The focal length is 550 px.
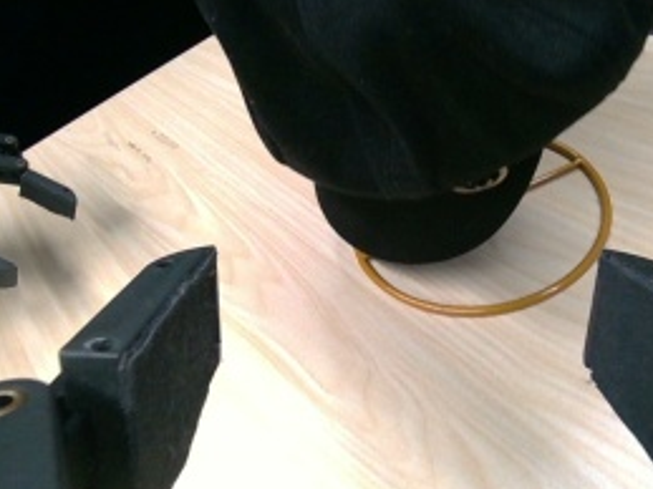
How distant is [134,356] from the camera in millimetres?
68

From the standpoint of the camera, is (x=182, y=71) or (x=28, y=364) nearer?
(x=28, y=364)

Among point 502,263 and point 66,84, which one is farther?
point 66,84

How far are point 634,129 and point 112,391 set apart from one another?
37.8 cm

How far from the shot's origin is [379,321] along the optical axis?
1.028ft

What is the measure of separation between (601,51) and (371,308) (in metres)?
0.198

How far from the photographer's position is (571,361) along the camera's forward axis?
0.870 ft

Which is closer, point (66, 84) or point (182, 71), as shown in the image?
point (182, 71)

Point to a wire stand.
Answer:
(576, 268)

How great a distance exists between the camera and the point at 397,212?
0.265 meters

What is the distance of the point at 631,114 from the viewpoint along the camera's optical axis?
0.362 m

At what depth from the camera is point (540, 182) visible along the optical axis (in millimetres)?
345

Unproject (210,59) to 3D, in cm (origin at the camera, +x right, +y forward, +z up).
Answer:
(-12.6, 60.3, 20.3)

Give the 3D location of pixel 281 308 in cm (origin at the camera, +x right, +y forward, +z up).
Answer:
(-2.7, 34.1, -4.0)

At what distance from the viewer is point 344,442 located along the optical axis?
272mm

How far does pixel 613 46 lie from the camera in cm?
15.4

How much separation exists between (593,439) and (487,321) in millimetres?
77

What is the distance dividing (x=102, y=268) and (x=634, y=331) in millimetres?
399
